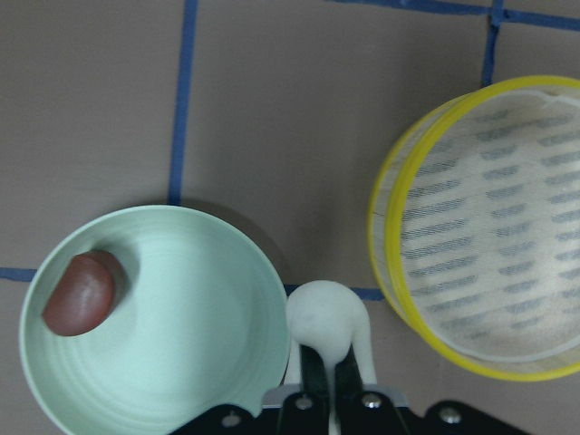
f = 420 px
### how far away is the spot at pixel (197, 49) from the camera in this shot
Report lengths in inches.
11.7

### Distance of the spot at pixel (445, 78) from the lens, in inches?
12.6

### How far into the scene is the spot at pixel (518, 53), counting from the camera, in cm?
32.5

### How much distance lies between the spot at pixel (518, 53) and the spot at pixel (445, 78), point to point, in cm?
6.3

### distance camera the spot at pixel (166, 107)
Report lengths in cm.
30.0

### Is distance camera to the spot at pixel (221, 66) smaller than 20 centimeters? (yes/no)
no

